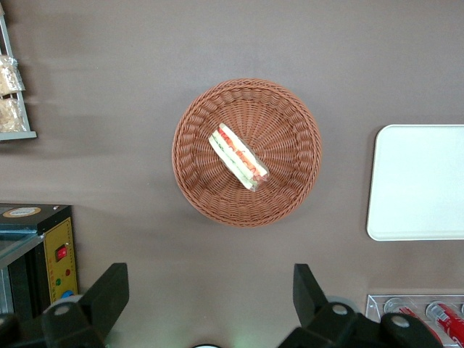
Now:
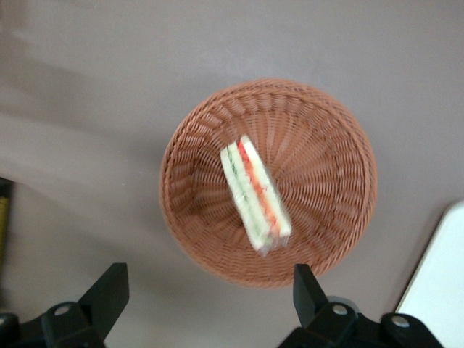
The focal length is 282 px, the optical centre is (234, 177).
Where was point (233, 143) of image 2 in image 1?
[215, 131]
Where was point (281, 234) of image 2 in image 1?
[261, 175]
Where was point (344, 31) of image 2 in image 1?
[265, 35]
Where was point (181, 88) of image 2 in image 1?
[169, 104]
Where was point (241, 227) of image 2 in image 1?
[238, 187]
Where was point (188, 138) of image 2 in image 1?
[184, 136]
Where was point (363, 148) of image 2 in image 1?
[300, 107]
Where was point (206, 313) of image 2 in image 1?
[234, 261]
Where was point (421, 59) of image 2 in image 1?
[322, 38]
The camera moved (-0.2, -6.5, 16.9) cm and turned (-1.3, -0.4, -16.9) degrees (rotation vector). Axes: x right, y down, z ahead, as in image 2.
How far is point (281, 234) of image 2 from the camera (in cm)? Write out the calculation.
Same point in image 1: (261, 175)
Lens distortion: small
With the camera's turn undone = (261, 175) rotated by (1.3, 0.4, 16.9) degrees = (263, 177)
Shift in y = 177 - 234 = -57 px
Pixels from centre = 177 - 177 = 0 px
Depth = (focal length * move down - pixels from centre * move ahead) / shift = (282 * (-6.5) - 0 * 16.9) / (-57) = (-1833 - 0) / (-57) = -1833 / (-57) = 32.2 cm
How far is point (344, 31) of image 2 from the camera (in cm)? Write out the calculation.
Same point in image 1: (265, 35)
Lens distortion: small
With the camera's turn undone = (265, 35) rotated by (1.3, 0.4, 16.9) degrees = (309, 42)
Shift in x = 309 - 344 = -35 px
Pixels from centre = 309 - 234 = 75 px
Depth = (focal length * move right - pixels from centre * move ahead) / shift = (282 * (-0.2) - 75 * 16.9) / (-35) = (-56.4 - 1267.5) / (-35) = -1323.9 / (-35) = 37.8 cm
